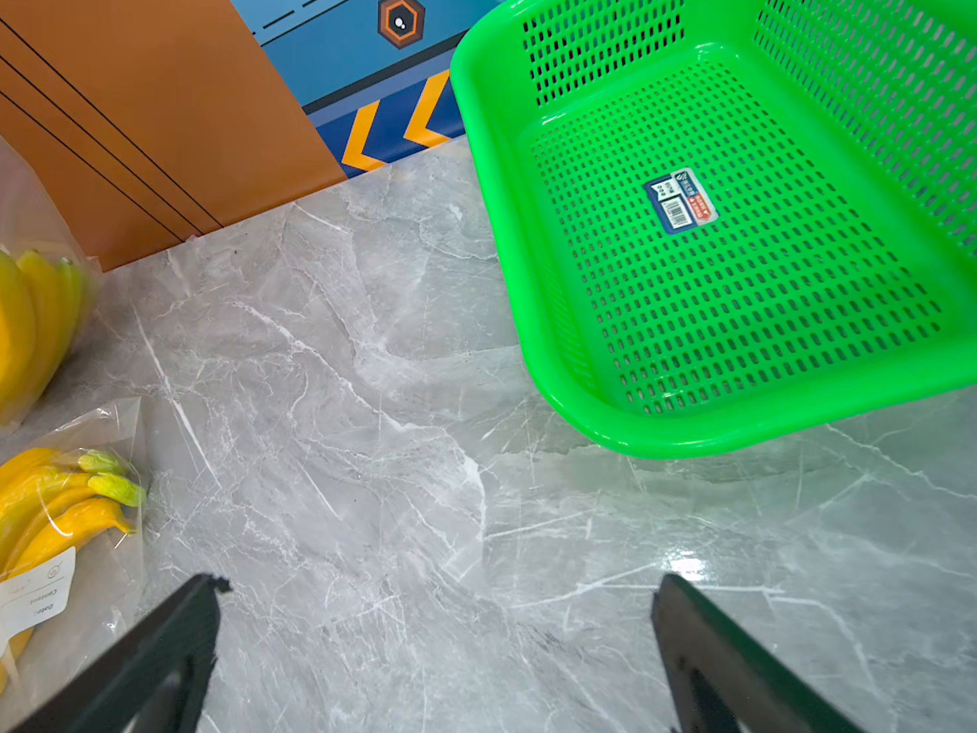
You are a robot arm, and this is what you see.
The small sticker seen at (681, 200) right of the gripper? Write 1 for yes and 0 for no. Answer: 1
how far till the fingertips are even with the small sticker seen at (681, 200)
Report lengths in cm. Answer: 28.5
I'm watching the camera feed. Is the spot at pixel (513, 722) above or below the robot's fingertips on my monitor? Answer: below
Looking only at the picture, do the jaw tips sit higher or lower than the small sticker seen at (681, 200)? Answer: lower
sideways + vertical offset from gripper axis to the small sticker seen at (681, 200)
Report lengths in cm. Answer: 18.4 right and 3.0 up
